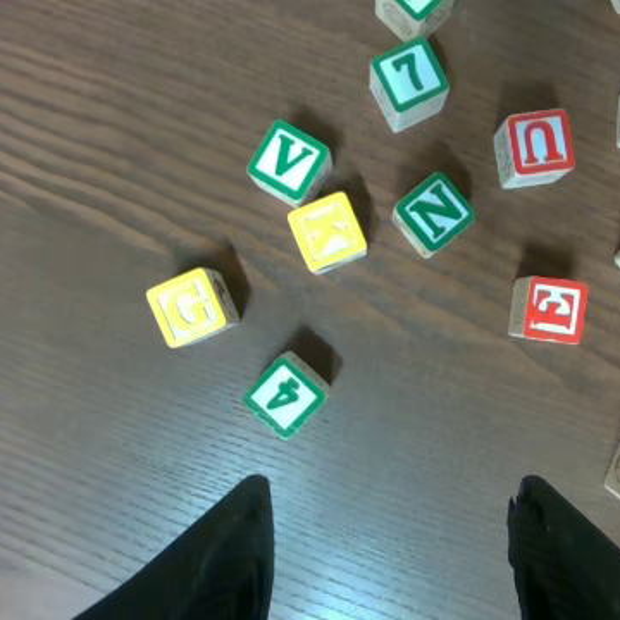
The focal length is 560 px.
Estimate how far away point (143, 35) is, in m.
0.295
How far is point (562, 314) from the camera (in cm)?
27.1
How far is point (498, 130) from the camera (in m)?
0.286
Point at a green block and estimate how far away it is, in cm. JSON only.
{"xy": [286, 396], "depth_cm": 26.6}
